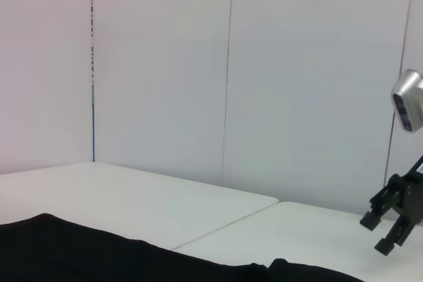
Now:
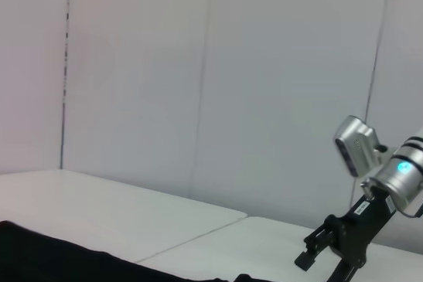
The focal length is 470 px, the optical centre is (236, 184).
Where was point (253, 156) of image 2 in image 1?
[282, 141]
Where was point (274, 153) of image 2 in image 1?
[303, 137]
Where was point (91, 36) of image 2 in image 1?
[116, 29]
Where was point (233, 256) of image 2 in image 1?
[267, 241]
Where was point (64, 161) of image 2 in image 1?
[96, 154]
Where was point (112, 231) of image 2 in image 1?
[147, 220]
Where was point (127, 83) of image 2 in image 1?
[153, 73]
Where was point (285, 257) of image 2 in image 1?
[320, 241]
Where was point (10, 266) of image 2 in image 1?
[52, 256]
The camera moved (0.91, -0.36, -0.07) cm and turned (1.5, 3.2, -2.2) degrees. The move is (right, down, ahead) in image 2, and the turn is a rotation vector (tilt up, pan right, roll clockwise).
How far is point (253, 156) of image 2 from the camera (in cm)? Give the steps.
In image 1: (282, 141)
Lens distortion: small
Without the rotation = (282, 141) rotated by (-1.5, -3.2, 2.2) degrees = (257, 155)
Shift in x = 257 − 253 = 4 px, too small to triangulate
Depth by eye ≈ 98.1 cm
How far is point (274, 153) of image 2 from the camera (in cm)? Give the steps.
In image 1: (303, 137)
Lens distortion: small
Without the rotation = (303, 137) rotated by (-1.5, -3.2, 2.2) degrees = (278, 152)
Shift in x = 278 − 274 = 4 px, too small to triangulate
Depth by eye ≈ 96.1 cm
